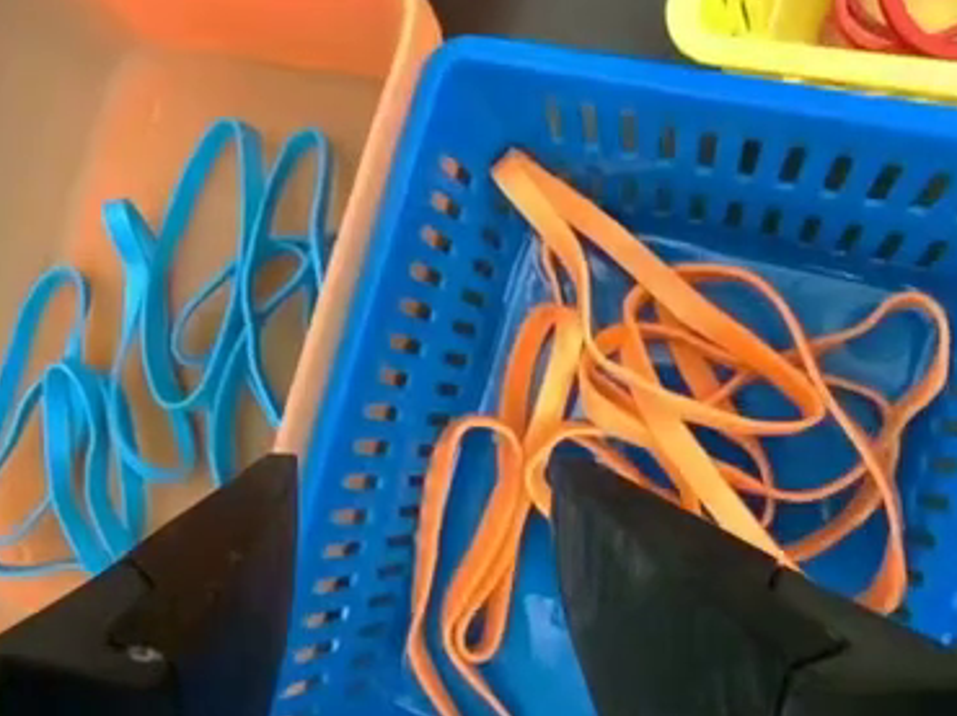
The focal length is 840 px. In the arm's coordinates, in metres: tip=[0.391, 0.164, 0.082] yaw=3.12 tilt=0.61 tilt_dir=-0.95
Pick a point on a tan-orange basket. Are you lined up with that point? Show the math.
Tan-orange basket: at (42, 257)
Spot straight below the gripper: (548, 470)
Offset right in the picture ≈ -0.142 m
Offset up in the picture ≈ 0.061 m
Picture right, in the arm's axes = (cos(yaw), sin(yaw)) = (cos(3.12), sin(3.12)) = (-1.000, 0.022)
Picture up, in the arm's axes = (-sin(yaw), cos(yaw)) = (-0.022, -1.000)
Move = offset right × picture right + offset up × picture up = -0.142 × (-1.000, 0.022) + 0.061 × (-0.022, -1.000) = (0.141, -0.064) m
New position = tip + move = (0.391, 0.164) + (0.141, -0.064) = (0.532, 0.100) m
Distance to move = √(0.141² + (-0.064)²) = 0.155 m
Lined up (within 0.02 m)? 0.155 ≥ 0.02, so no
